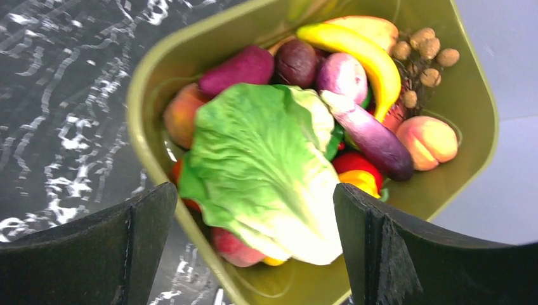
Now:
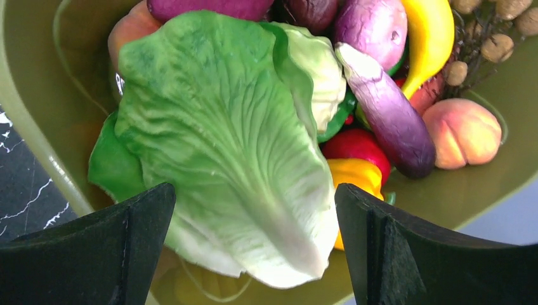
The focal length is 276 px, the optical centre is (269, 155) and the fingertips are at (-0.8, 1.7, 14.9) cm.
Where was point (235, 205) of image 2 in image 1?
[276, 198]
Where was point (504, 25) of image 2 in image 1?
[428, 63]
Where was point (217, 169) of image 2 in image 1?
[263, 174]
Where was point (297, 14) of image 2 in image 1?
[289, 78]
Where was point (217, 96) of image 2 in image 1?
[257, 129]
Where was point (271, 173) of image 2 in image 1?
[297, 172]
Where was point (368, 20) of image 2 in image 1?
[338, 74]
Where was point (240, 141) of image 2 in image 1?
[274, 154]
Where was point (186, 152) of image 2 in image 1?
[241, 167]
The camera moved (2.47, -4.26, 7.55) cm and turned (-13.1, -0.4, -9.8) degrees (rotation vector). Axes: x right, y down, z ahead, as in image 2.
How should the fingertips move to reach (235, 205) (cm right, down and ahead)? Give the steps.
Same point in image 1: (276, 198)
Lens distortion: small
With the camera's turn undone = (276, 198) rotated by (13.1, 0.4, 9.8) degrees = (276, 136)
Shift in y = 136 - 205 = -69 px
Pixels from centre = 136 - 155 = -19 px
Depth = (focal length × move down - pixels from centre × move ahead) / shift = (276 × (-4.26) - (-19) × 7.55) / (-69) = (-1175.76 - (-143.45)) / (-69) = -1032.31 / (-69) = 15.0 cm
Right of the camera = (x - centre x) × depth / focal length = (235 - 269) × 15.0 / 276 = -1.8 cm
Down from the camera = (y - centre y) × depth / focal length = (205 - 155) × 15.0 / 276 = 2.7 cm
Offset = (right, down, depth) - fingertips = (-1.8, 2.7, 15.0) - (-0.8, 1.7, 14.9) = (-1.0, 1.0, 0.1) cm
Between the fingers? yes
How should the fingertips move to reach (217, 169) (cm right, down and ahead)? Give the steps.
Same point in image 1: (263, 174)
Lens distortion: small
With the camera's turn undone = (263, 174) rotated by (13.1, 0.4, 9.8) degrees = (267, 110)
Shift in y = 110 - 169 = -59 px
Pixels from centre = 110 - 155 = -45 px
Depth = (focal length × move down - pixels from centre × move ahead) / shift = (276 × (-4.26) - (-45) × 7.55) / (-59) = (-1175.76 - (-339.75)) / (-59) = -836.01 / (-59) = 14.2 cm
Right of the camera = (x - centre x) × depth / focal length = (217 - 269) × 14.2 / 276 = -2.7 cm
Down from the camera = (y - centre y) × depth / focal length = (169 - 155) × 14.2 / 276 = 0.7 cm
Offset = (right, down, depth) - fingertips = (-2.7, 0.7, 14.2) - (-0.8, 1.7, 14.9) = (-1.9, -1.0, -0.7) cm
Between the fingers? maybe
